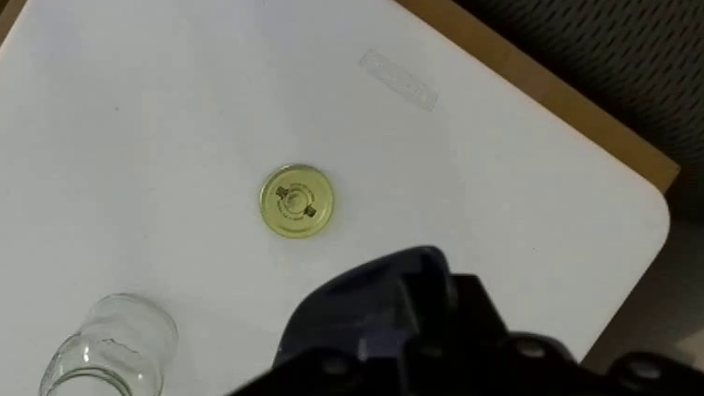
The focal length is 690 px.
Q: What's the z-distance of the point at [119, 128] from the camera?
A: ~0.597 m.
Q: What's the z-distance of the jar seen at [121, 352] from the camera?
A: ~0.478 m.
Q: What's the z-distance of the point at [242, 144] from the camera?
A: ~0.614 m.
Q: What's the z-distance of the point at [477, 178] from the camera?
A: ~0.651 m.
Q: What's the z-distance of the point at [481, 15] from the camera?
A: ~0.715 m.
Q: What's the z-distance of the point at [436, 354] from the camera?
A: ~0.125 m.
